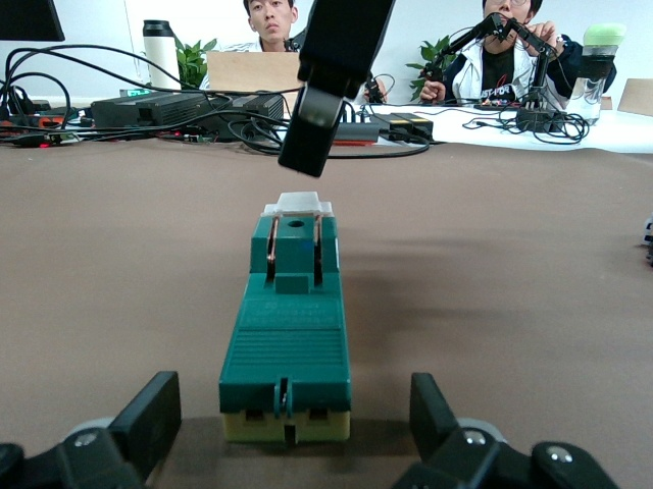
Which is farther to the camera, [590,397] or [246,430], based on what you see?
[590,397]

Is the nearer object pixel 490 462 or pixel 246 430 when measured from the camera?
pixel 490 462

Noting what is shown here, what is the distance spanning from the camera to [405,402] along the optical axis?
159 millimetres

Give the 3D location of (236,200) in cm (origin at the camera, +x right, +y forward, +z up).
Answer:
(-9.0, 38.2, 4.7)

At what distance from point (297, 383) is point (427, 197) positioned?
0.305m

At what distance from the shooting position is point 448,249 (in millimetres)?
290

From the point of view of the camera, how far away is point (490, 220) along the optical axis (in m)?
0.345

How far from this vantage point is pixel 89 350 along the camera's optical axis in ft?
0.607

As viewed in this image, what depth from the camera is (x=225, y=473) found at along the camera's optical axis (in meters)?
0.131

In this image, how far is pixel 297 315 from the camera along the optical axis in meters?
0.162

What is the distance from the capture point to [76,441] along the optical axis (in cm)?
10.2

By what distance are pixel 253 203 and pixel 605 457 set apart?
31.3 centimetres

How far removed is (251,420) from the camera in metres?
0.136

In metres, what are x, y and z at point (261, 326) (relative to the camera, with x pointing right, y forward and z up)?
(-0.026, 0.155, -0.030)

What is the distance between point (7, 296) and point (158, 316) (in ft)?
0.312

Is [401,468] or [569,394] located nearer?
[401,468]

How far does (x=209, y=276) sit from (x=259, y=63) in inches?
37.21
